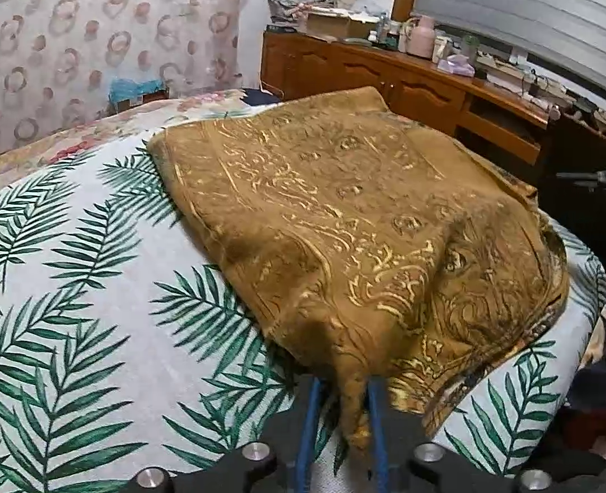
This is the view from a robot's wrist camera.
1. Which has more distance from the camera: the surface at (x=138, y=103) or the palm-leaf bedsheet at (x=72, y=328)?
surface at (x=138, y=103)
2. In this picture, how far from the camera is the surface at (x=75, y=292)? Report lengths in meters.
0.192
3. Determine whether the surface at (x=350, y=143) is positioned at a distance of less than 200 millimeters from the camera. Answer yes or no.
no
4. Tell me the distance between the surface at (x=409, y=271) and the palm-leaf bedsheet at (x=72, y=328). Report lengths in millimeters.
192
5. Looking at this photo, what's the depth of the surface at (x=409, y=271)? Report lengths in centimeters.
16.3
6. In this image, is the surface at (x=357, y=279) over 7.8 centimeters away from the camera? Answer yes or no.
yes
